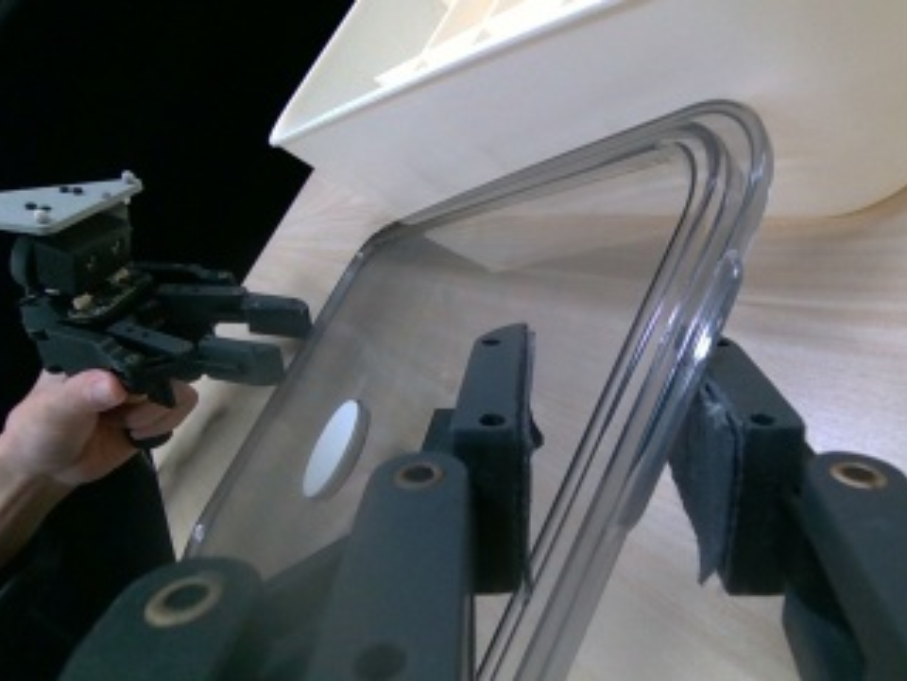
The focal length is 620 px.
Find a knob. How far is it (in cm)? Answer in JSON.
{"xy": [333, 449], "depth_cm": 26.4}
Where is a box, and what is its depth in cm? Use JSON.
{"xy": [656, 86], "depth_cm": 12.5}
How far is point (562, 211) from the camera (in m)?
0.221
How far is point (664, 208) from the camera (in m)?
0.180
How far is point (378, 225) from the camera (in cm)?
37.0
